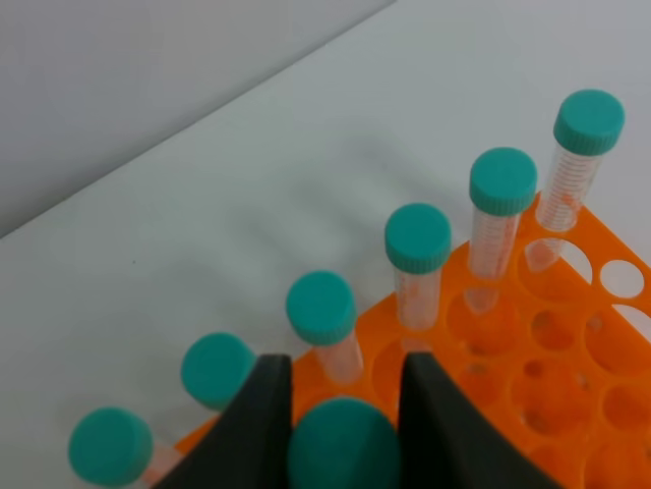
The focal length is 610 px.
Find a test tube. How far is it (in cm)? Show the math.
Pixel: (343, 446)
Opposite edges: (290, 443), (398, 443)
Span in pixels = 398 - 290 = 108 px
Actual span ~ 1.9 cm
Distance = focal length * actual span / span in pixels = 610 * 1.9 / 108 = 10.7 cm
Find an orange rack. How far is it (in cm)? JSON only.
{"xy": [570, 378], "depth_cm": 25.0}
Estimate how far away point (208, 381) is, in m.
0.187
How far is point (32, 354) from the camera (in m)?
0.331
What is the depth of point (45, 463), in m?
0.301
